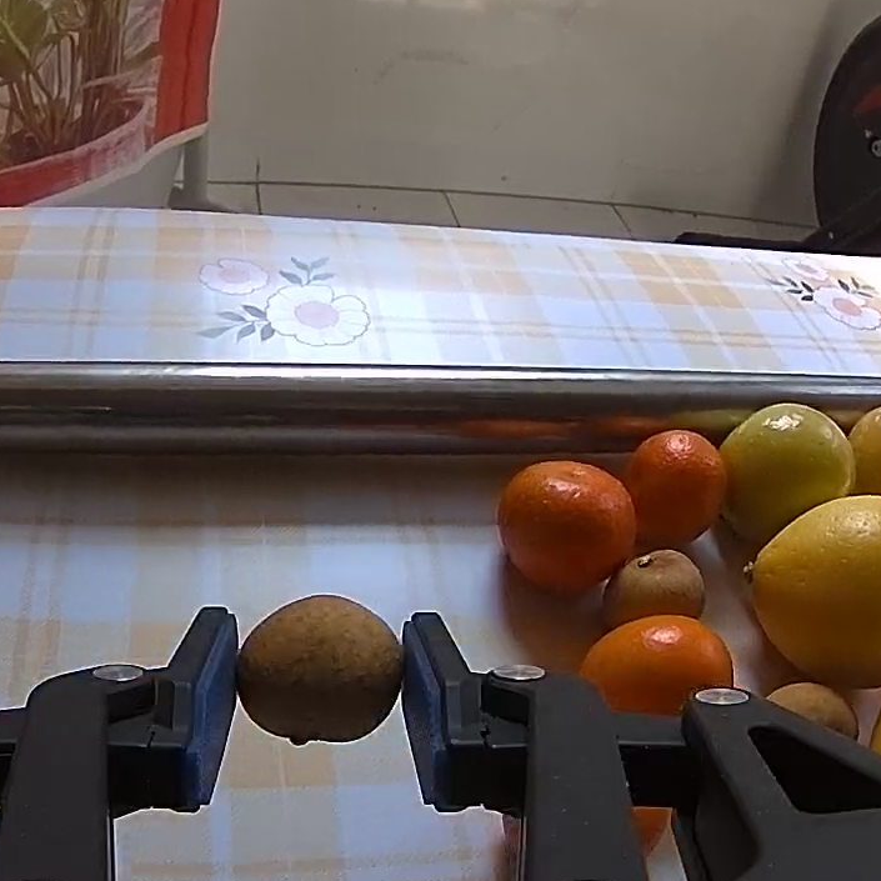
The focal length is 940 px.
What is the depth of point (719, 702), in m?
0.093
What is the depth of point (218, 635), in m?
0.132
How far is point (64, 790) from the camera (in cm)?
7.7
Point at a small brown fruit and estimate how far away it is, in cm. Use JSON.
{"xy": [320, 669], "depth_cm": 13.1}
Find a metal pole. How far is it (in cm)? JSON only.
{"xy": [83, 396], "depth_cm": 26.6}
